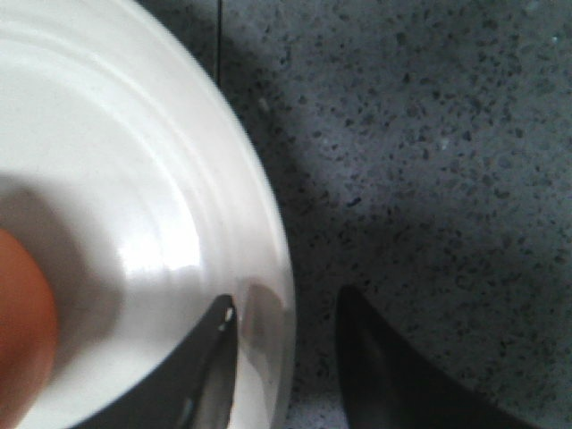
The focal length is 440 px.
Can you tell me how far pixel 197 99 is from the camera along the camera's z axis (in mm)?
112

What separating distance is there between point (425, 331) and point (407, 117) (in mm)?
64

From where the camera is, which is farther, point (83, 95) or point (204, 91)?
point (83, 95)

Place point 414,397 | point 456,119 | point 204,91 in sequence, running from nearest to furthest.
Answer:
point 414,397 → point 204,91 → point 456,119

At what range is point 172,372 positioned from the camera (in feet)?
0.255

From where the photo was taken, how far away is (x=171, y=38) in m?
0.108

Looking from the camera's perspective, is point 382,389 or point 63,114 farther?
point 63,114

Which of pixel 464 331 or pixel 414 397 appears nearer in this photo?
pixel 414 397

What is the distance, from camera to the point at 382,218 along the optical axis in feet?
0.434

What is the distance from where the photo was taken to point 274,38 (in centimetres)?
13.1

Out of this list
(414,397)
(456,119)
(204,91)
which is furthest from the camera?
(456,119)

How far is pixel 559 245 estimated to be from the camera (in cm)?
12.9

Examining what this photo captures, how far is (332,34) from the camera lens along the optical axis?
129 millimetres

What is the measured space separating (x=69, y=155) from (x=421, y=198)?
0.353ft

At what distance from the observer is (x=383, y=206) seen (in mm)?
132

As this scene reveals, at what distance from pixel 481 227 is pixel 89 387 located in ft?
0.429

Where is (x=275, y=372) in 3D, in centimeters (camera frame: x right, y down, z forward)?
(-0.2, 4.3, 11.4)

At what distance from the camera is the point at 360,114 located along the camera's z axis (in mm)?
131

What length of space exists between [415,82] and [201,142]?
0.064 meters

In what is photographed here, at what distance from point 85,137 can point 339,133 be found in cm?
7.7

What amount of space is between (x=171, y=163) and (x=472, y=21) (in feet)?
0.315

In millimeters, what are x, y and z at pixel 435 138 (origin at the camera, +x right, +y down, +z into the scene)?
(45, -19, 130)

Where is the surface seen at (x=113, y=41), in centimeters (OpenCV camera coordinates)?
(-4.6, -4.4, 12.0)
